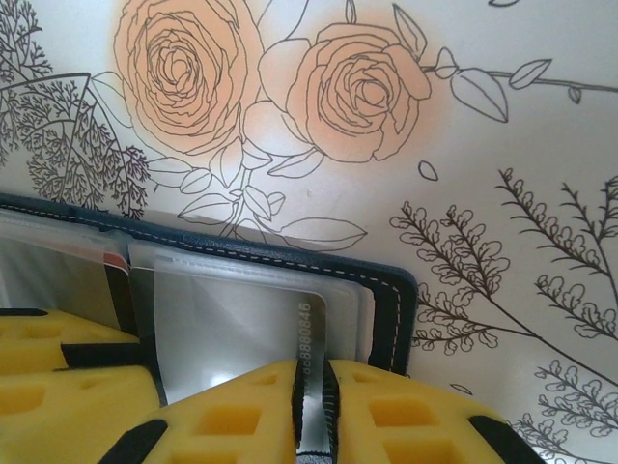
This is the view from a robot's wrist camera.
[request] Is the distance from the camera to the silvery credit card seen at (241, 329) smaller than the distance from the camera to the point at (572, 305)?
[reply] No.
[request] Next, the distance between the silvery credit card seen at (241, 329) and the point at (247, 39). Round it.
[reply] Close to 7 centimeters.
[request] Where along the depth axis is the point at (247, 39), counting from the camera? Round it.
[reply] 8 centimeters.
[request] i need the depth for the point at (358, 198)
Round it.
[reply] Around 8 centimeters.
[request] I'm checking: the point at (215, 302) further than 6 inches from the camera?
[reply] No.
